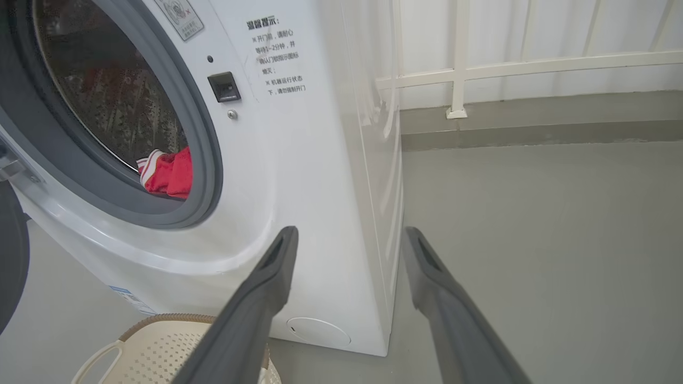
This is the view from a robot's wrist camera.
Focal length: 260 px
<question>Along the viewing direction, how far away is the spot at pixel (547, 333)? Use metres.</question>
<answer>0.420 metres, roughly.</answer>
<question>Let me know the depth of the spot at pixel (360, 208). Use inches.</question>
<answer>Roughly 9.2 inches from the viewpoint.</answer>
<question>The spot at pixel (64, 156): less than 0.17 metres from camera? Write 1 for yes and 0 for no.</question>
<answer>0</answer>
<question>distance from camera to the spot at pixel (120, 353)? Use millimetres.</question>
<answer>Its depth is about 404 millimetres.</answer>
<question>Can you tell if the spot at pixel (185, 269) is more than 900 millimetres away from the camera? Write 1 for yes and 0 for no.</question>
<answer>0</answer>
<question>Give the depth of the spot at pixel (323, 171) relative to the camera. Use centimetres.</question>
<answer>20.8 centimetres, roughly.</answer>
